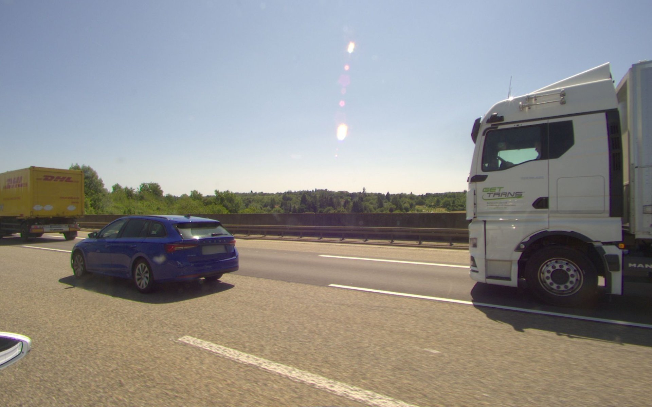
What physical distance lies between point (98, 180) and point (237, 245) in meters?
64.6

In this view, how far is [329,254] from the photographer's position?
12.1 metres

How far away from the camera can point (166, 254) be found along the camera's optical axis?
5.98 meters

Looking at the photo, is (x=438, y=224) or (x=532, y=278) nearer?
(x=532, y=278)

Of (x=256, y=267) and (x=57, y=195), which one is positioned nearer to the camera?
(x=256, y=267)

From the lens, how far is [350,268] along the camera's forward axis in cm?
913

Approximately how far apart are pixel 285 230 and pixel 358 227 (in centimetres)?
462

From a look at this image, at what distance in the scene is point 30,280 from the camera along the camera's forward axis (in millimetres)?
7543

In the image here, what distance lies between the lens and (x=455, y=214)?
15.1 m

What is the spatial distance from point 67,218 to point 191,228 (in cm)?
1904

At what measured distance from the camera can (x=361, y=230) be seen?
53.7 feet

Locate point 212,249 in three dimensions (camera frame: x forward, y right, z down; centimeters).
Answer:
(629, -215, 73)

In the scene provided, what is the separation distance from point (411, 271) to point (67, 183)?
2062 centimetres

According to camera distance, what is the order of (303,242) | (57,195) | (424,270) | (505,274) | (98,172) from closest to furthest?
(505,274) → (424,270) → (303,242) → (57,195) → (98,172)

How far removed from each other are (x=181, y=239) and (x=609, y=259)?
7.31 meters

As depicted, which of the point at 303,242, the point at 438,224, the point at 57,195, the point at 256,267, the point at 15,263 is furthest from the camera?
the point at 57,195

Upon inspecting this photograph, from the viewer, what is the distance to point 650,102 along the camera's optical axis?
189 inches

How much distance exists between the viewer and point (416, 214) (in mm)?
16020

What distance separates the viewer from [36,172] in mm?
18257

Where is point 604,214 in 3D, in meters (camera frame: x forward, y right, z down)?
(5.10, 4.26, 0.07)

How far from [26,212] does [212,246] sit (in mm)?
19235

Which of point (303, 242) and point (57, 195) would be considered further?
point (57, 195)

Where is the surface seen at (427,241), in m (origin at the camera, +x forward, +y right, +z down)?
(15.24, 4.61, 1.41)
